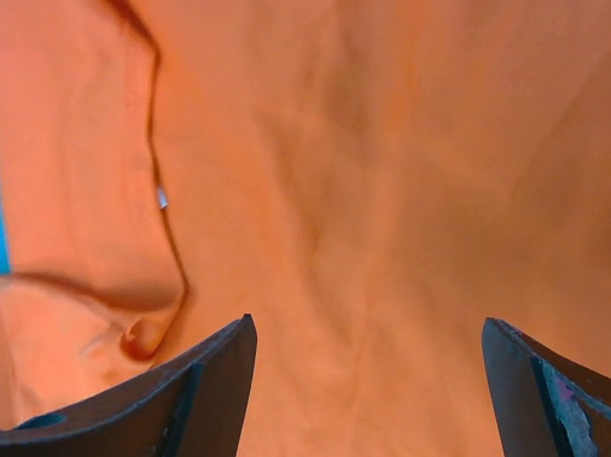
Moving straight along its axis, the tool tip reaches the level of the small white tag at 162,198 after 106 mm.
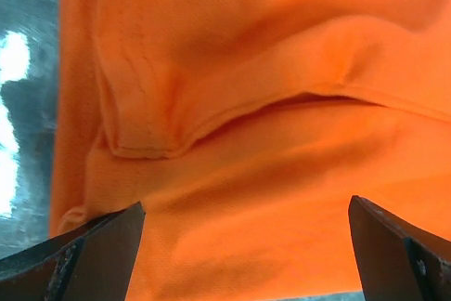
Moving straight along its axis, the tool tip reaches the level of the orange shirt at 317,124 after 36 mm.
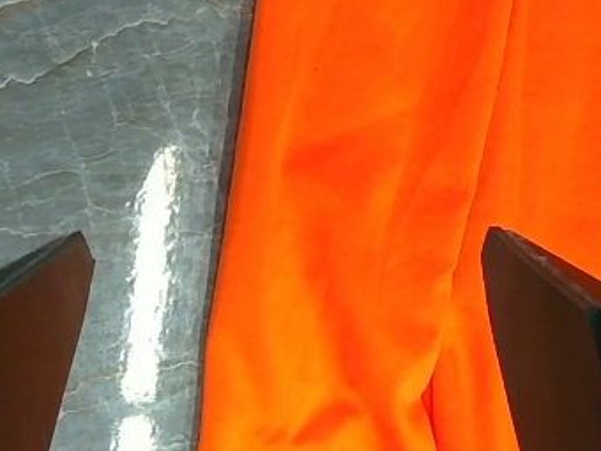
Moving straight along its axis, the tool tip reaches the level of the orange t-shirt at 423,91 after 115 mm.
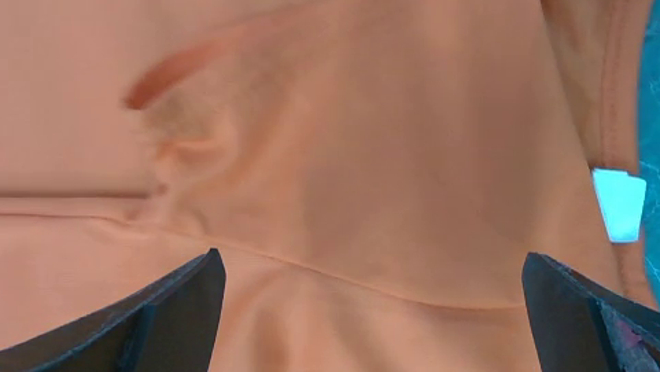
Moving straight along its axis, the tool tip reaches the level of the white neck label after 45 mm.
